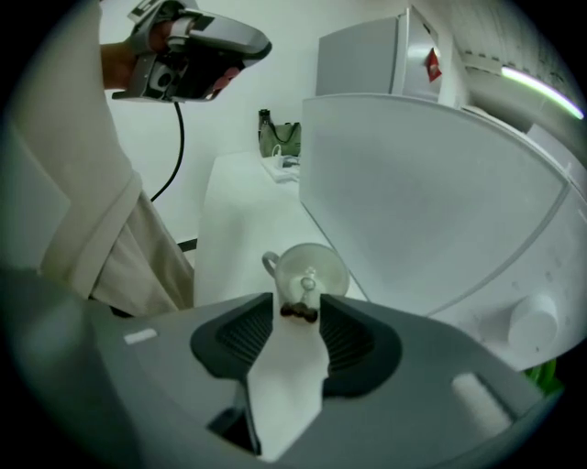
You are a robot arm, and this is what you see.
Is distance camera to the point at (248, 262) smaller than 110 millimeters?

Nope

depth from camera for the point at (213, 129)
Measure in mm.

632 millimeters

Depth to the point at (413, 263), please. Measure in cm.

11.2 centimeters

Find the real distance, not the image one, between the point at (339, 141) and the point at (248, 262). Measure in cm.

25.3 centimeters

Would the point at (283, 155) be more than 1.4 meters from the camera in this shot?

Nope

